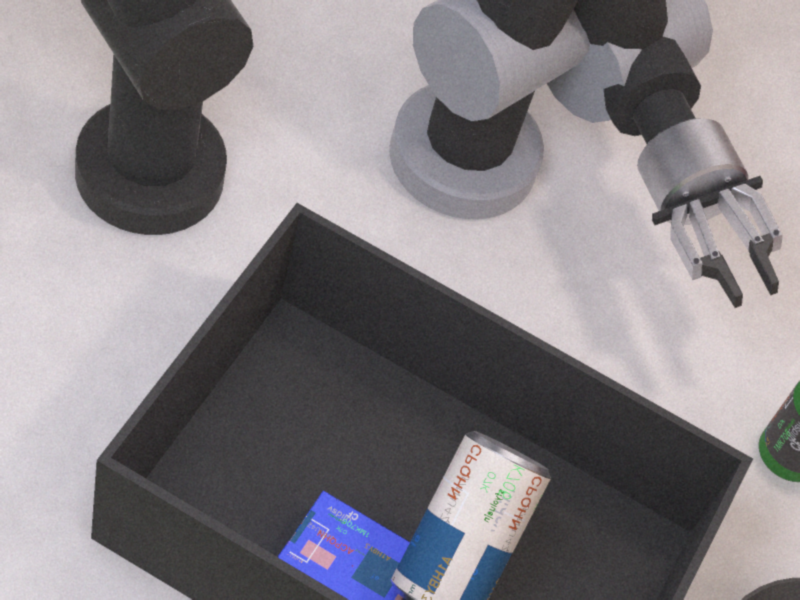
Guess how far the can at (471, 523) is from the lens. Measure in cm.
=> 119 cm
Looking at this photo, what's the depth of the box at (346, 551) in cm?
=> 126 cm
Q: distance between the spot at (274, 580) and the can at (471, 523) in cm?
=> 14 cm
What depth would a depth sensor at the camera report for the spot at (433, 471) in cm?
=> 134 cm
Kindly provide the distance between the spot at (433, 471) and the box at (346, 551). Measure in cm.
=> 11 cm
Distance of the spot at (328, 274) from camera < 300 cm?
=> yes
